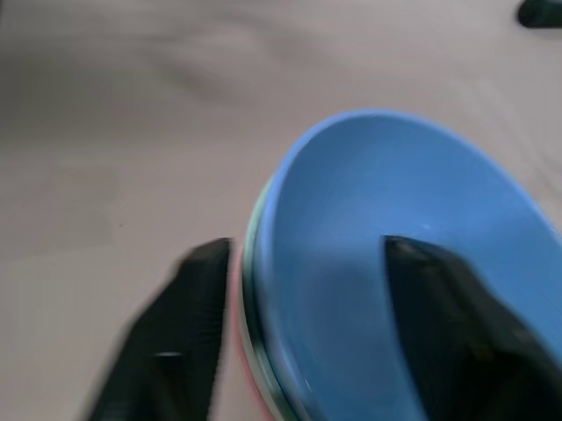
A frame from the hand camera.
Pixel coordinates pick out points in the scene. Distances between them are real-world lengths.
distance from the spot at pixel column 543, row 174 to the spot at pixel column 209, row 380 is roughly 33.5 cm
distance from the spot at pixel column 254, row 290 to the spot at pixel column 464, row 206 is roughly 11.9 cm
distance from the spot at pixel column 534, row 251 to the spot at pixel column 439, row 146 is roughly 6.1 cm
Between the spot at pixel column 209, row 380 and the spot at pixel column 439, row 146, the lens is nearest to the spot at pixel column 209, row 380.
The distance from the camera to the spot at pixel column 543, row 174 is 29.4 cm.
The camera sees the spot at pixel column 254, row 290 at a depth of 9.4 cm.
